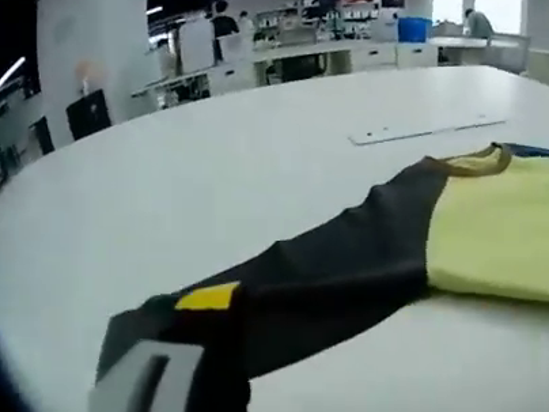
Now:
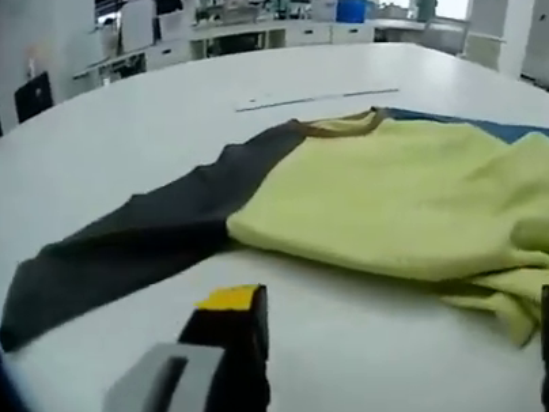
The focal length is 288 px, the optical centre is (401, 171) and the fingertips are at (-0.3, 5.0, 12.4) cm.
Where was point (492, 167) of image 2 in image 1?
out of view
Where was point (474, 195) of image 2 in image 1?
out of view
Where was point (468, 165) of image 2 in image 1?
out of view
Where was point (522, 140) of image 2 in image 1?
out of view
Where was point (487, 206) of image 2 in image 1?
out of view
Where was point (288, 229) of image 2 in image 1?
[478, 271]
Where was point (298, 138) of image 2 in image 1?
[441, 177]
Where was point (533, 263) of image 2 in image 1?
out of view
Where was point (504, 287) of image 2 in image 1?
out of view
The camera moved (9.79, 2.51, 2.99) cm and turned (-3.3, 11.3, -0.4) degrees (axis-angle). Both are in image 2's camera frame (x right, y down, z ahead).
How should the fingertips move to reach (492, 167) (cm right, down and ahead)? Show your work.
Same point in image 1: out of view, so can't triangulate
Depth by eye ≈ 25.1 cm
Right of the camera ≈ 8.2 cm
Down from the camera ≈ -0.3 cm
From the fingertips = (right, down, depth) − fingertips = (8.2, -0.3, 25.1) − (-0.3, 5.0, 12.4) = (8.5, -5.3, 12.7) cm
If I closed now, would that point be between the fingertips? no
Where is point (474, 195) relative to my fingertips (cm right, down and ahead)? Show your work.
Same point in image 1: out of view, so can't triangulate
Depth by eye ≈ 23.7 cm
Right of the camera ≈ 6.2 cm
Down from the camera ≈ 2.0 cm
From the fingertips = (right, down, depth) − fingertips = (6.2, 2.0, 23.7) − (-0.3, 5.0, 12.4) = (6.5, -3.0, 11.3) cm
If I closed now, would that point be between the fingertips? no
